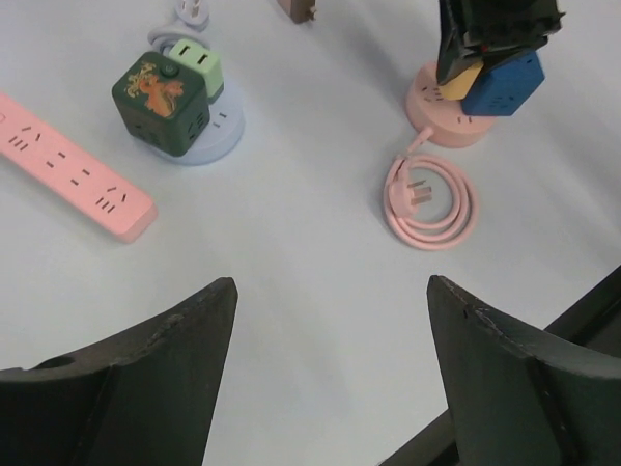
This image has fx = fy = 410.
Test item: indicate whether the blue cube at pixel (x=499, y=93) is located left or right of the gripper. right
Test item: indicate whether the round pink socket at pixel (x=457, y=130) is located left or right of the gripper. right
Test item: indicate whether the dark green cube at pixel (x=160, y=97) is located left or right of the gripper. left
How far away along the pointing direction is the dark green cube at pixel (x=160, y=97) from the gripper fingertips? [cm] 20.7
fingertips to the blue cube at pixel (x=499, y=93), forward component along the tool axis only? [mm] 286
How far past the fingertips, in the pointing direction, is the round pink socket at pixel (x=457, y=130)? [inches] 11.1
